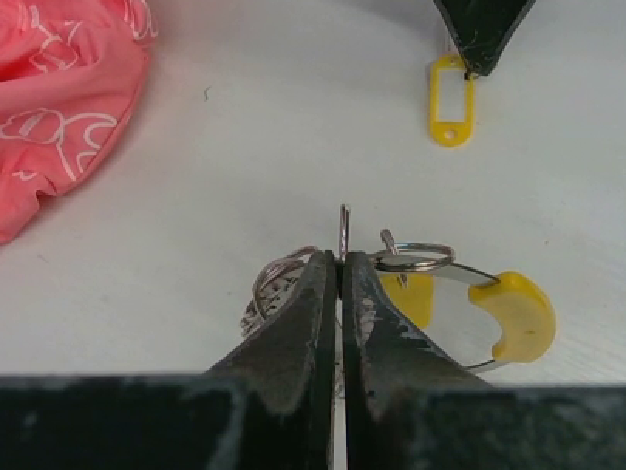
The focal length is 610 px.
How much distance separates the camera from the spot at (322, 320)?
101 mm.
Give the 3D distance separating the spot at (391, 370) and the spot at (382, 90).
263 mm.
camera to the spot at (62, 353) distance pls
297 mm.
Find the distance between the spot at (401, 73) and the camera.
324 mm.
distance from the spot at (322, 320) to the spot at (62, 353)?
233 mm.
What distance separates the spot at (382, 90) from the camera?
322 mm.
